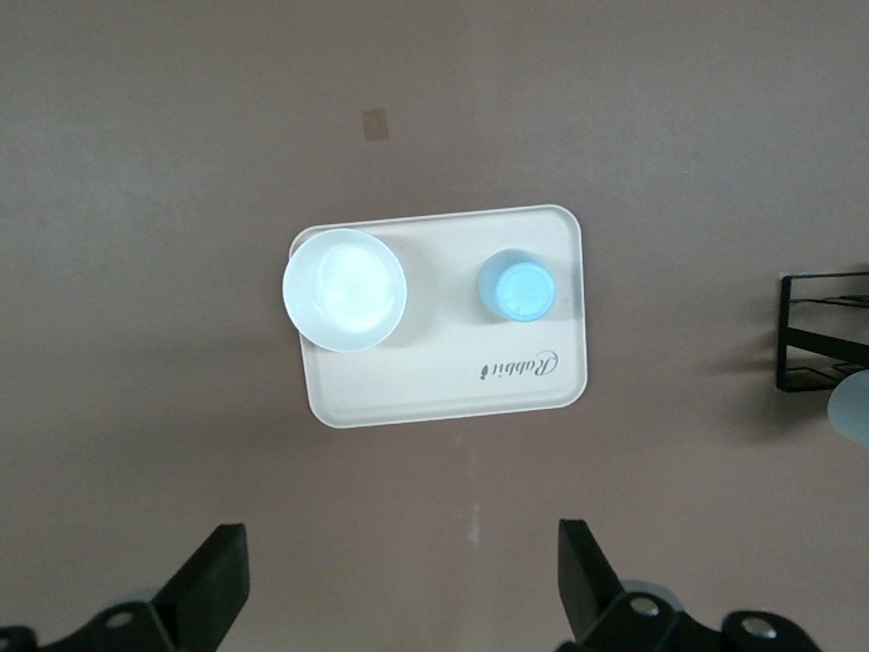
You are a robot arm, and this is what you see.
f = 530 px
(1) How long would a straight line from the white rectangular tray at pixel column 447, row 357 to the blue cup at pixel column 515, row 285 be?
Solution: Approximately 5.7 in.
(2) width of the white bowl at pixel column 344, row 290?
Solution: Approximately 4.6 in.
